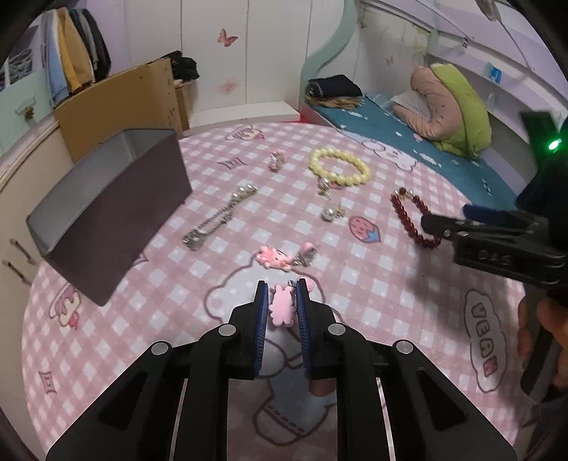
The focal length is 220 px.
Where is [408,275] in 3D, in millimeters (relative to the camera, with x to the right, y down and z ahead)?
(101, 31, 151)

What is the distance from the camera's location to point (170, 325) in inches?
4.80

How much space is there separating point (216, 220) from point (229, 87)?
1397 mm

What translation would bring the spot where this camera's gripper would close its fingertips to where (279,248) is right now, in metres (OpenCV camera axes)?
(-0.001, -0.026, 0.034)

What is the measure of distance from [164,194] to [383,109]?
5.508 ft

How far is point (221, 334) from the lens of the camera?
7.4cm

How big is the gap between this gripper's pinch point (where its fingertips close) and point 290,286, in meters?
0.014

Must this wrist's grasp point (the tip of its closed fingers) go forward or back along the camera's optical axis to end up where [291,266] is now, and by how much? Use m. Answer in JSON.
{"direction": "forward", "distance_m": 0.025}

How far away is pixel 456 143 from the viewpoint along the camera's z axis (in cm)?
92.4

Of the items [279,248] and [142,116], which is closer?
[279,248]

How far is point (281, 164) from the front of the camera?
234 millimetres

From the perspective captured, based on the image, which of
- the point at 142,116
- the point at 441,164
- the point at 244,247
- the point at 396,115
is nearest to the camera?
the point at 244,247

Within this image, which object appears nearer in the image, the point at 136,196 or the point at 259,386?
the point at 259,386

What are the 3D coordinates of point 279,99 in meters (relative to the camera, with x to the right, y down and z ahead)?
(-0.010, -0.960, 1.321)

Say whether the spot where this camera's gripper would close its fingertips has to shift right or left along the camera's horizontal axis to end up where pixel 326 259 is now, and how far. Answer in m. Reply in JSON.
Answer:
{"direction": "right", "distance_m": 0.034}

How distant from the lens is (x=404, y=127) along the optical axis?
1.117 m

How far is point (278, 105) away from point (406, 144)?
2.695 feet

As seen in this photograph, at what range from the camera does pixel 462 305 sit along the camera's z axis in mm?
130

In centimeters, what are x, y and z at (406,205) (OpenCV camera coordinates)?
(13.2, -3.2, 20.2)

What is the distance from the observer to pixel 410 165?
0.837ft

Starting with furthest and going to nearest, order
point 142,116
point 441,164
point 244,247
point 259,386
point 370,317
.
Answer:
1. point 441,164
2. point 142,116
3. point 244,247
4. point 370,317
5. point 259,386

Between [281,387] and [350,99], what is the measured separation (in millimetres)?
1489

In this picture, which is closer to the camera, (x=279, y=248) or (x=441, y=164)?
(x=279, y=248)

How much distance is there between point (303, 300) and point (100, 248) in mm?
139

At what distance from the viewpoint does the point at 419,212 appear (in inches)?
7.73

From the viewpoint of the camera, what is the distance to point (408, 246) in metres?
0.168

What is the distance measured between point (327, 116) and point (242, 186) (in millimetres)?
1133
